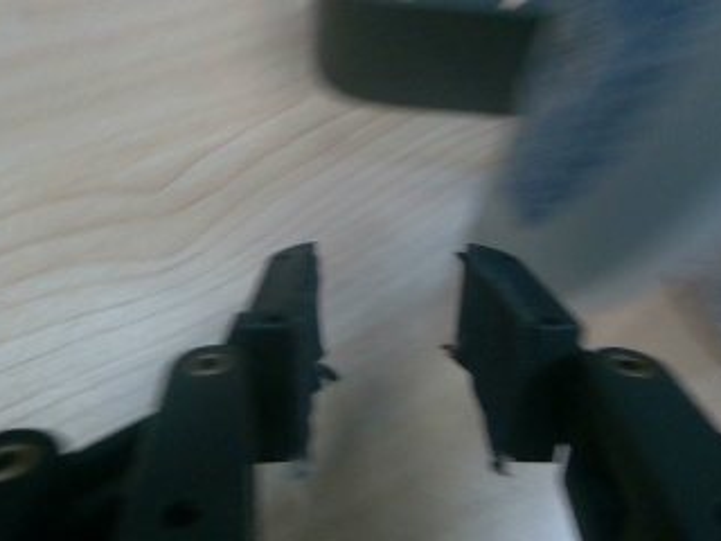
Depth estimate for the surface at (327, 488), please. It's roughly 0.114 m from the lens.
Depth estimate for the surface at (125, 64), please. It's roughly 0.182 m from the lens.
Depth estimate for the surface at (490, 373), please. It's roughly 0.088 m from the lens.
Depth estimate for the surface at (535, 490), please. It's roughly 0.115 m from the lens.
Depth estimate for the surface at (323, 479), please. It's roughly 0.114 m from the lens.
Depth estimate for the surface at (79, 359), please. It's roughly 0.128 m from the lens.
